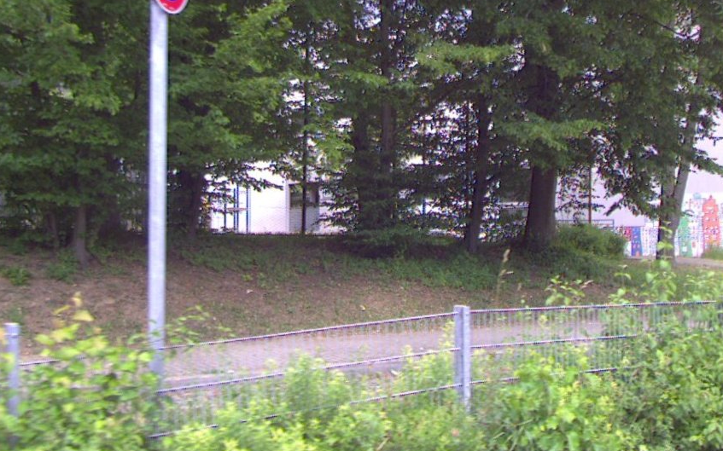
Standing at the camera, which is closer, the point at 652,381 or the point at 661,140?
the point at 652,381

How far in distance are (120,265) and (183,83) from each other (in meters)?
3.16

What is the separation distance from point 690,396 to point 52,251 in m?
8.24

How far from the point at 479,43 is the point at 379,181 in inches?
166

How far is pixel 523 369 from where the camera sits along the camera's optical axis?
5.01 m

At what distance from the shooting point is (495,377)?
17.1 feet

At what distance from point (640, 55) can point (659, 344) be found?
880 centimetres

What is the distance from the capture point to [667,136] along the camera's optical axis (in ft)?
52.9

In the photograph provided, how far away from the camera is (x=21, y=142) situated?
438 inches

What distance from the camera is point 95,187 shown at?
35.7ft

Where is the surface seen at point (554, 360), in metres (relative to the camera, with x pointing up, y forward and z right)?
(-0.89, 5.84, 1.32)

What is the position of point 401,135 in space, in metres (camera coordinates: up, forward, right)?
(1.76, 17.07, 0.79)

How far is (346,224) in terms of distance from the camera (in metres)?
15.4

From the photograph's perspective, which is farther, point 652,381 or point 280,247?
point 280,247

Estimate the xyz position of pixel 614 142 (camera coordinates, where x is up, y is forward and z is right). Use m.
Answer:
(1.49, 16.05, 4.70)

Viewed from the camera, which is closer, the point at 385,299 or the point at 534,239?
the point at 385,299

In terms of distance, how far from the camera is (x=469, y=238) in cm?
1737

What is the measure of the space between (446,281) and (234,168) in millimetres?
4127

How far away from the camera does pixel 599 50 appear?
12.6 meters

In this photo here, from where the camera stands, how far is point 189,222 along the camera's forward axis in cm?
1395

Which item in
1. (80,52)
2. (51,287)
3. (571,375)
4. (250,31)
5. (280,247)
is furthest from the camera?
(280,247)

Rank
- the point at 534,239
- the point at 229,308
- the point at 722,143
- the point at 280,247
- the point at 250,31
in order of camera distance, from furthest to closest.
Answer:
the point at 722,143
the point at 534,239
the point at 280,247
the point at 229,308
the point at 250,31

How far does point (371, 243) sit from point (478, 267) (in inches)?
76.1
